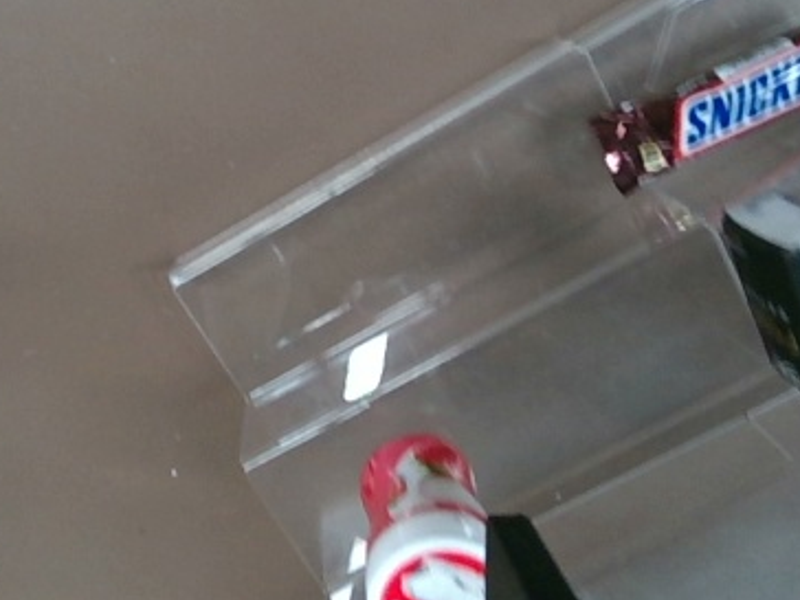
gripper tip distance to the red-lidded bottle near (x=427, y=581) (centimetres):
17.3
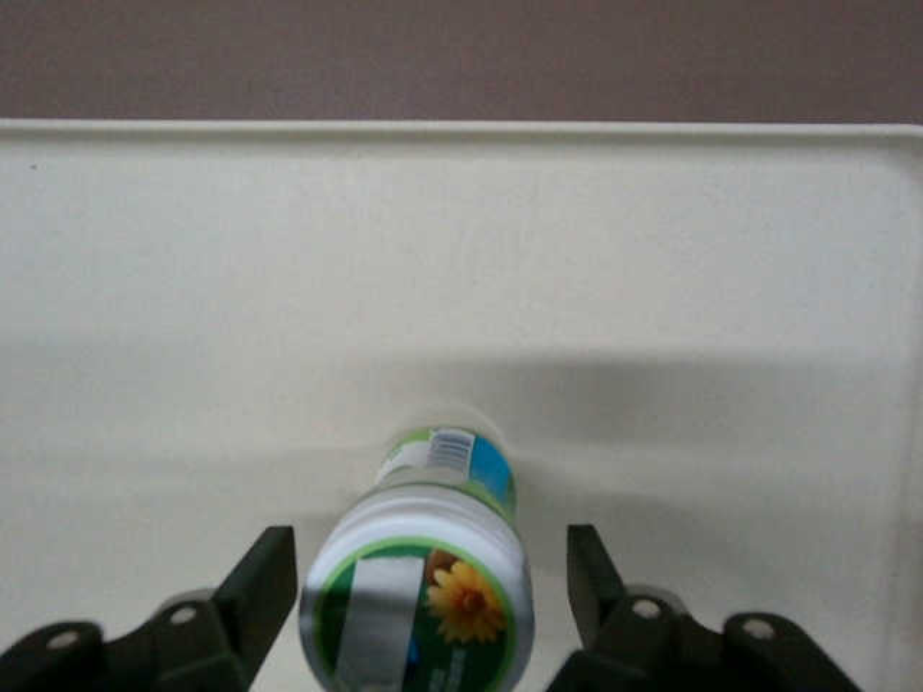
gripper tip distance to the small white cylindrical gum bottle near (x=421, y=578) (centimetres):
3.3
